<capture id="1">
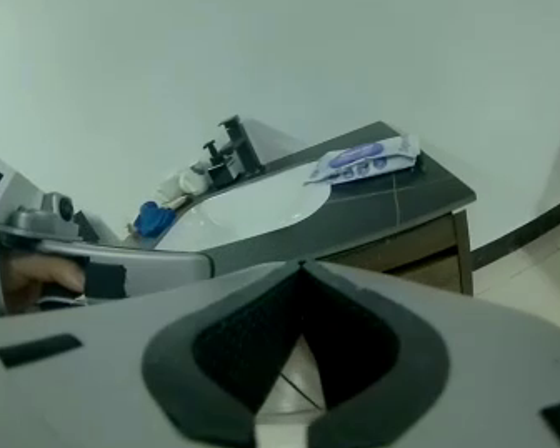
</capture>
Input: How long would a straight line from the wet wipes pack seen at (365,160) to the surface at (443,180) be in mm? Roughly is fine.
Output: 140
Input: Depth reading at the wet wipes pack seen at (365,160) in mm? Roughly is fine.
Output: 413
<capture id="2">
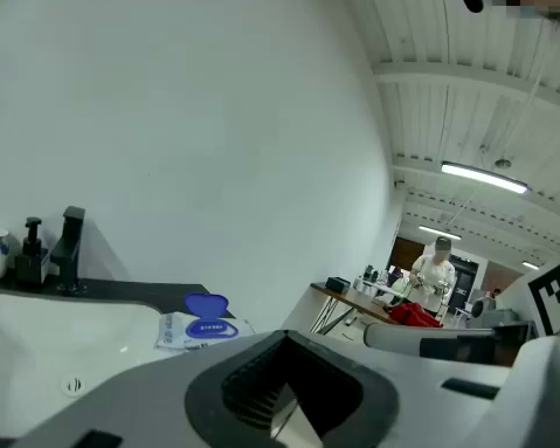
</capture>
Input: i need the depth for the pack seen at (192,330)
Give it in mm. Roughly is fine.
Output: 289
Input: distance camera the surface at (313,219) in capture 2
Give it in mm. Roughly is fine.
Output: 1110
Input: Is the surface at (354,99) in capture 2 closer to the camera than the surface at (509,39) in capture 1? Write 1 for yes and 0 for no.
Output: 0
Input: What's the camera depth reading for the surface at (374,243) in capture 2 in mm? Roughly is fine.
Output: 3005
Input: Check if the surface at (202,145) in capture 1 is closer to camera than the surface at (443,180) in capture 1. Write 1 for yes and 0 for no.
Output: 0
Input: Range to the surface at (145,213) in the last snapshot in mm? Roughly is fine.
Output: 412
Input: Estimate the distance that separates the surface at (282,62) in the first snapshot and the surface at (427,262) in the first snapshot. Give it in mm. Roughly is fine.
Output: 601
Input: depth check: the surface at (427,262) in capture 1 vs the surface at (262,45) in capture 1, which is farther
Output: surface at (262,45) in capture 1
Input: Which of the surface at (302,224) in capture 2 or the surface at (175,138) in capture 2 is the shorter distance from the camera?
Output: surface at (175,138) in capture 2
